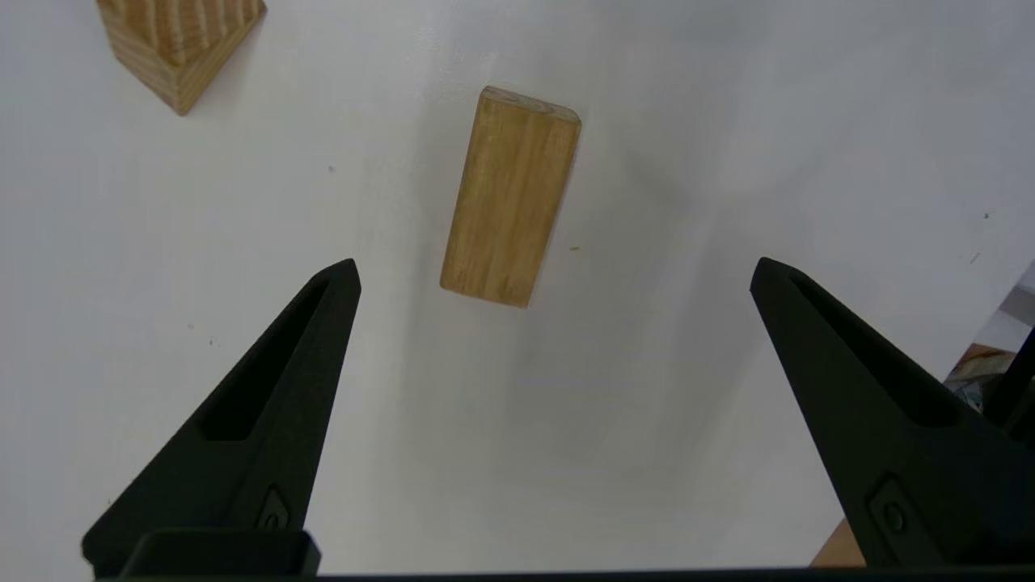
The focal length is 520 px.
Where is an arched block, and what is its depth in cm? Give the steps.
Pixel: (511, 196)
Endpoints: (459, 187), (559, 209)
Size in the image = √((559 − 459)² + (209 − 187)²) = 102 px
Physical size ≈ 3.0 cm
Distance = focal length × physical size / size in the image = 520 × 3.0 / 102 = 15.3 cm
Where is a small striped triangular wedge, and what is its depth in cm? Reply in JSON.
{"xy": [179, 41], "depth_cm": 14.7}
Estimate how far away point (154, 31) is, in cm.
14.5
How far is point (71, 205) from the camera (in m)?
0.189
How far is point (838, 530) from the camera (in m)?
0.253
